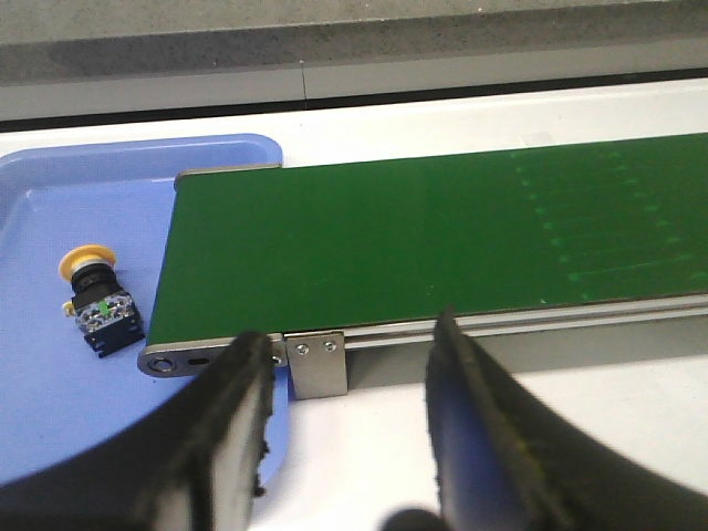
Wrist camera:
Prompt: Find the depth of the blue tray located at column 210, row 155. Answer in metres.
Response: 0.495 m.

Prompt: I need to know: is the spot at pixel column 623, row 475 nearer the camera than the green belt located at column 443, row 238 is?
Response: Yes.

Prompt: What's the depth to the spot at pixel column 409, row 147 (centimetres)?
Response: Maybe 52.6 cm.

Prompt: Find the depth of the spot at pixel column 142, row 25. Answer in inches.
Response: About 20.1 in from the camera.

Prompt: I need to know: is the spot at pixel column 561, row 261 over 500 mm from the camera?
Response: No.

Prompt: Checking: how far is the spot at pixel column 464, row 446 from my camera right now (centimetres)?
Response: The spot at pixel column 464, row 446 sits about 9.5 cm away.

